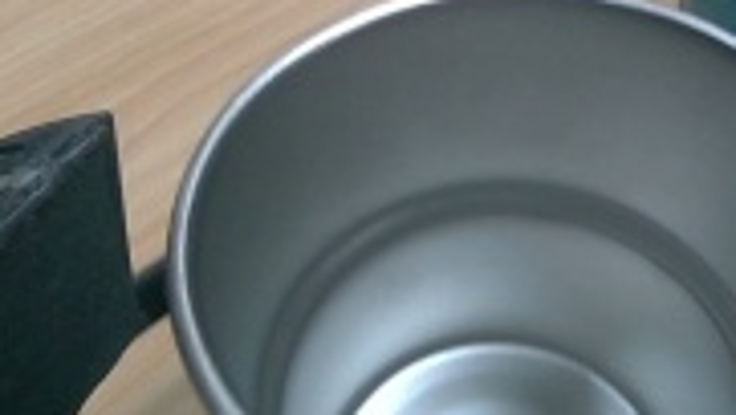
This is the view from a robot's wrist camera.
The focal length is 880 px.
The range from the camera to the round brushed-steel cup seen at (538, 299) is 15.1cm.
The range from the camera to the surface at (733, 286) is 12.5cm.
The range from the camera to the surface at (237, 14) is 32.1cm.
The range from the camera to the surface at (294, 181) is 12.2cm.
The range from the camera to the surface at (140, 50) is 31.1cm.
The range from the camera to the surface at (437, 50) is 12.3cm.
